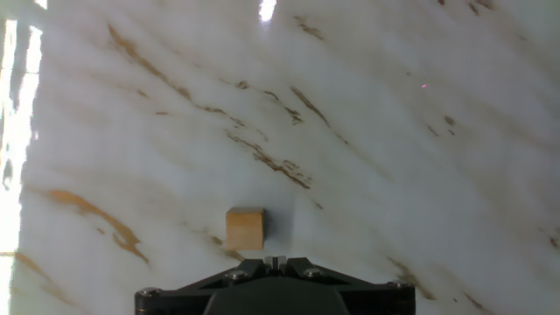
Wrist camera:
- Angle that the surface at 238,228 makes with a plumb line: 88°
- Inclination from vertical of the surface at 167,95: 90°
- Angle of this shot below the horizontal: 88°
